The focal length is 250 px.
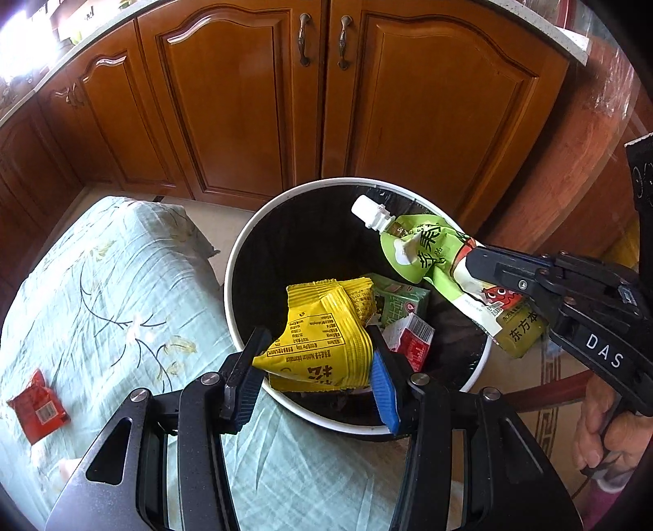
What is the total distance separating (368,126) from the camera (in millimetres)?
459

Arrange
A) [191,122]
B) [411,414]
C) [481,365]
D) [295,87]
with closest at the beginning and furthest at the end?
[411,414] → [481,365] → [295,87] → [191,122]

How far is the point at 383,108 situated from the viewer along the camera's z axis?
41.1 cm

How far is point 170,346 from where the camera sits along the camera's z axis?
0.16 meters

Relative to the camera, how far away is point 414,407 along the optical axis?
6.8cm

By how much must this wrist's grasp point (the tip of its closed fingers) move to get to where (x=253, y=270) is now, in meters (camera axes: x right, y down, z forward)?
(-0.047, -0.033, 0.060)

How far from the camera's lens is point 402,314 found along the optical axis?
252mm

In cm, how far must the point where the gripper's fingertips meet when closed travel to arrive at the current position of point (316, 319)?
2.4

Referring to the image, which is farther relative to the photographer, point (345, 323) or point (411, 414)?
point (345, 323)

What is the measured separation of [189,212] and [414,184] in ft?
2.50

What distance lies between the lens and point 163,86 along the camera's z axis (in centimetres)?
43.1

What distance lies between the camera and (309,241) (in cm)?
24.8

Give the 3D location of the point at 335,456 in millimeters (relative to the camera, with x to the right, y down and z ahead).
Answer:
(14, 128, 136)

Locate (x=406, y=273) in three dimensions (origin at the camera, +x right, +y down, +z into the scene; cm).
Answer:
(5.2, 0.3, 13.4)

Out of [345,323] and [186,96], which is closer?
[345,323]

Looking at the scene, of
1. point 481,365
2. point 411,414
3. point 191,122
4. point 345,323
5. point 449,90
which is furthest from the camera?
point 191,122

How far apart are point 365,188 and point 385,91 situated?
0.32 m

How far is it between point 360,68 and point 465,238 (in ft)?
1.35

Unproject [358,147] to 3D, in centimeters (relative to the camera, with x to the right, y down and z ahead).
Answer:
(10.1, -27.1, 51.4)

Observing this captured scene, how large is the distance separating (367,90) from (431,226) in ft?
1.31

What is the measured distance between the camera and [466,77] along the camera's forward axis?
29.1 cm

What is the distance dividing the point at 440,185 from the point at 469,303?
51.5 centimetres

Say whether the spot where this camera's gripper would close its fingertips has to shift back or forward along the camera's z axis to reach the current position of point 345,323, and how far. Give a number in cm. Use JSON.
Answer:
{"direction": "back", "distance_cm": 2.4}

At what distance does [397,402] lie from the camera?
7.0cm

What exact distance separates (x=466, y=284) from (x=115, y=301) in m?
0.28

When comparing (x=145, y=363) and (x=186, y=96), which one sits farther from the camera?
(x=186, y=96)

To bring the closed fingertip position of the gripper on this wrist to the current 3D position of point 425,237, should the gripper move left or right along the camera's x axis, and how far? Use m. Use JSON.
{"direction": "right", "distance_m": 0.068}
